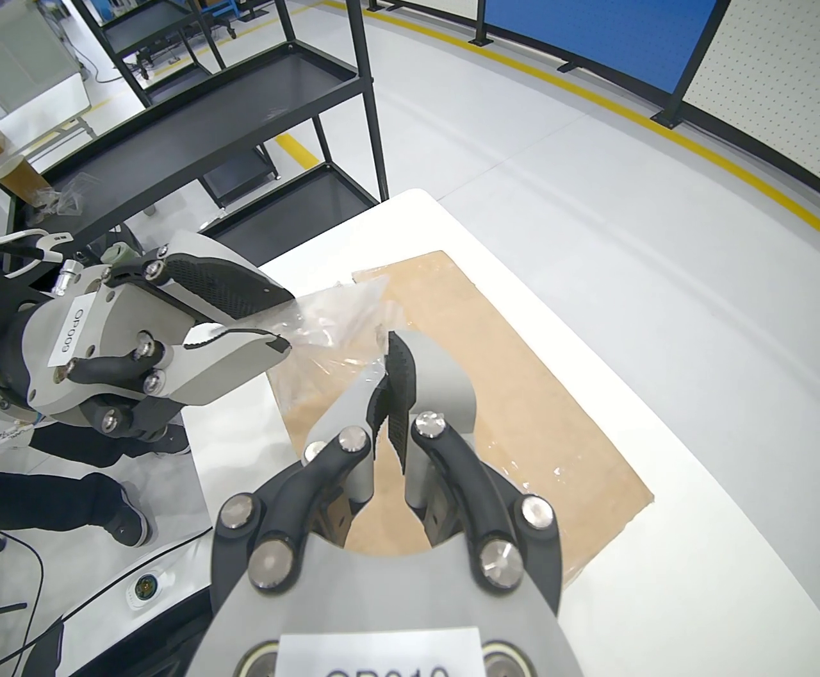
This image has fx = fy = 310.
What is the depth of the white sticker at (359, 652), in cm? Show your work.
Real size ≈ 3.9 cm
Edge pixels: (278, 652), (481, 652)
Size in the image = 481 - 278 = 203 px
Distance from the camera = focal length · real size / size in the image = 310 · 3.9 / 203 = 6.0 cm
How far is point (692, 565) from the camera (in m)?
0.335
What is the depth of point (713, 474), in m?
0.876
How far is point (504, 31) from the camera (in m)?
1.910
